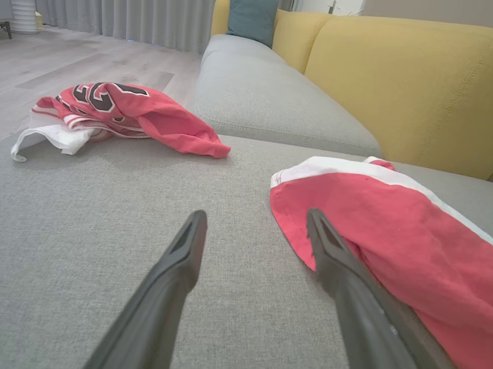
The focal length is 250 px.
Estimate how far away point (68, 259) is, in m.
0.19
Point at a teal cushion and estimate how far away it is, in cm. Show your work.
Position in the image: (252, 20)
Edges: (228, 17), (273, 24)
Span in pixels = sqrt((273 - 228)^2 + (24 - 17)^2) = 46 px
Real span ≈ 44.1 cm
Distance from the camera = focal length * real span / span in pixels = 250 * 44.1 / 46 = 239.7 cm
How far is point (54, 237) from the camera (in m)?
0.20
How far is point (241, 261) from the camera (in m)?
0.22
